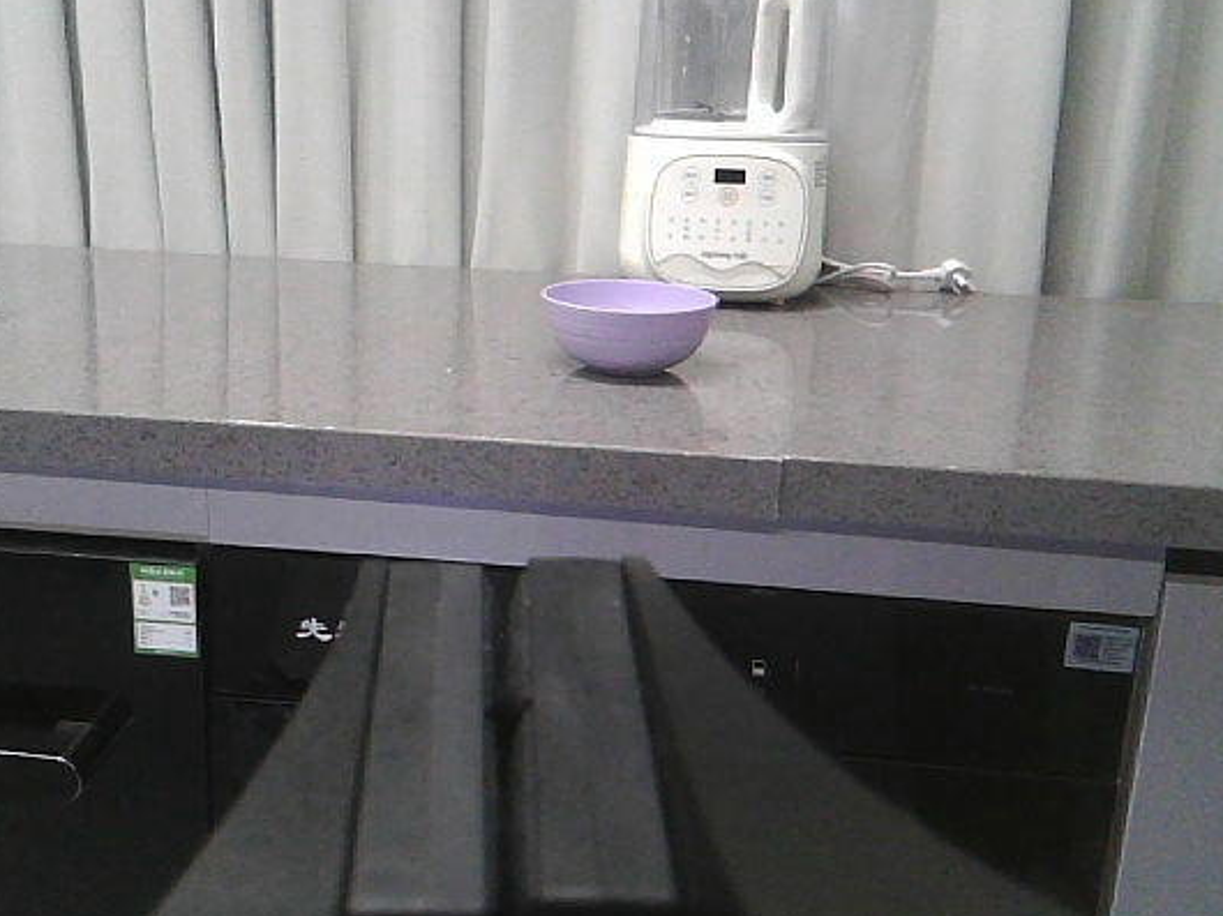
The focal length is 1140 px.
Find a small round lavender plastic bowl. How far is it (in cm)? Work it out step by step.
Position in the image: (631, 321)
Opposite edges: (552, 327), (709, 327)
Apparent size = 709 - 552 = 157 px
Real size: about 11.5 cm
Depth = focal length * real size / apparent size = 1140 * 11.5 / 157 = 83.5 cm
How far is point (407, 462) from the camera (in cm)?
71.6
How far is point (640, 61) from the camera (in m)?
1.239
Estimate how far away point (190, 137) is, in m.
1.349
